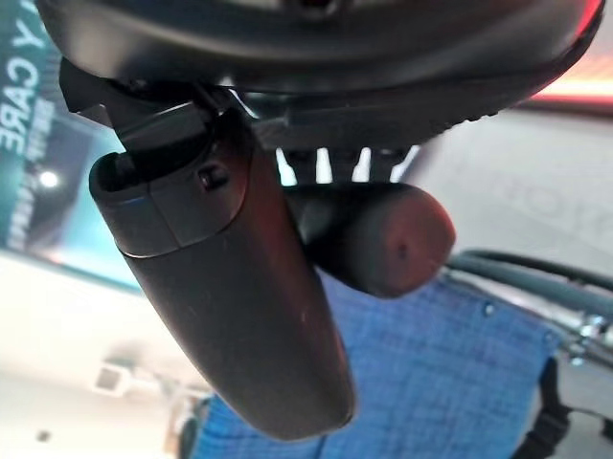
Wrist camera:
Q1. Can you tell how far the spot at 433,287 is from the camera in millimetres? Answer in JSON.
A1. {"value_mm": 302}

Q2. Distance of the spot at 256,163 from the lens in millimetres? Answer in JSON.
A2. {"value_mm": 65}

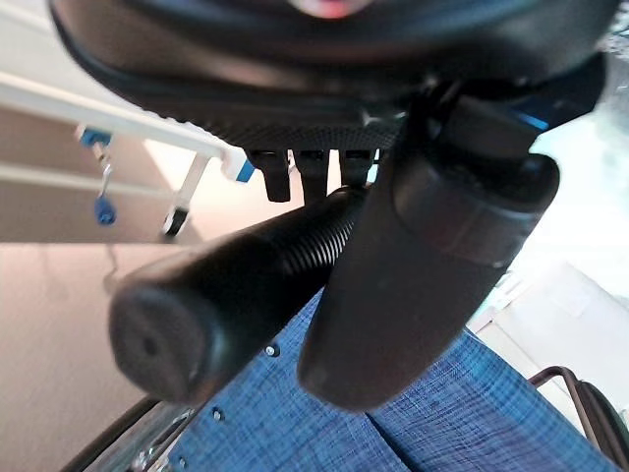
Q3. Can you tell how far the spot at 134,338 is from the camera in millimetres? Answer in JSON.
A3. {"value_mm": 53}

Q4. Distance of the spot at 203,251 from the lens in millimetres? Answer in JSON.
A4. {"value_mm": 68}

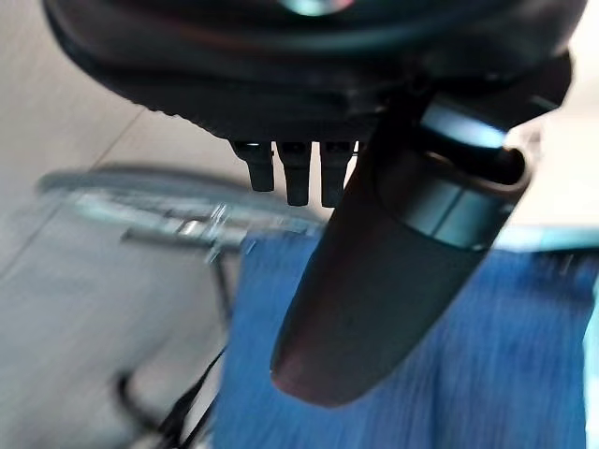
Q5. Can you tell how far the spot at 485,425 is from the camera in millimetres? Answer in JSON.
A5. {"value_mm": 239}

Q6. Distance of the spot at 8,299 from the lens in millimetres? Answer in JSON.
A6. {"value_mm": 491}

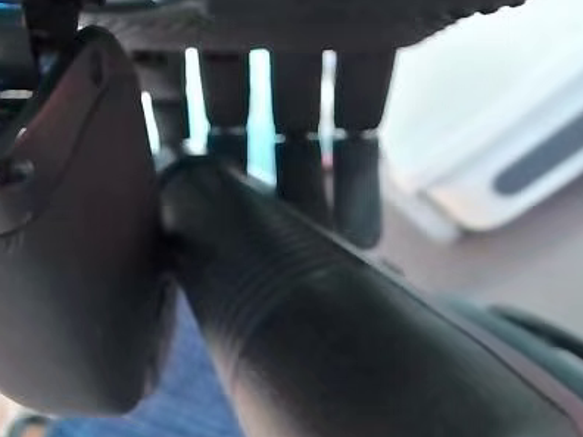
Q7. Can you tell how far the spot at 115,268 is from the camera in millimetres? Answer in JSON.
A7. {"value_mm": 70}

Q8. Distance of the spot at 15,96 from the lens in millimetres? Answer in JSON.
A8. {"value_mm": 56}

